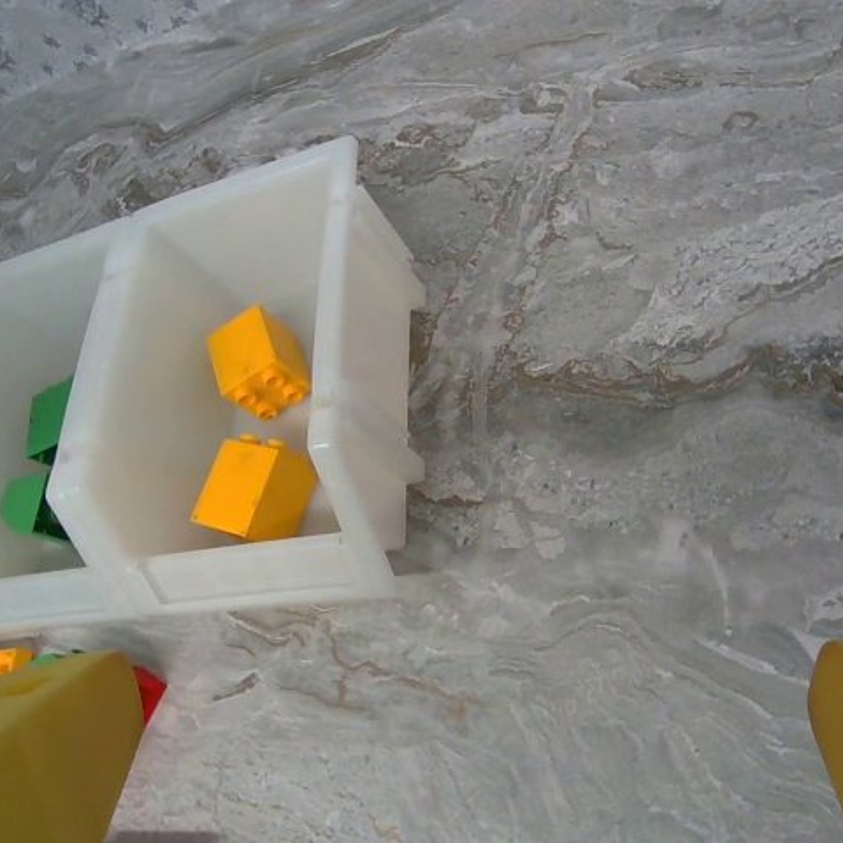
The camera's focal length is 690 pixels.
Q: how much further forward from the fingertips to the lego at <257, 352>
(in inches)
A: 9.1 in
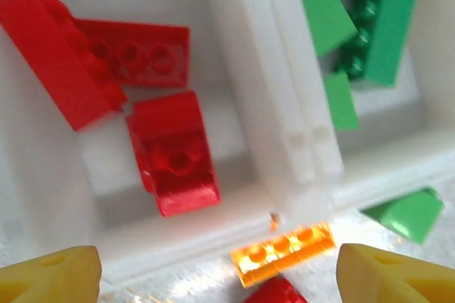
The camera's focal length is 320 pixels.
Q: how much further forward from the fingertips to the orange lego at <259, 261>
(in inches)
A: 3.1 in
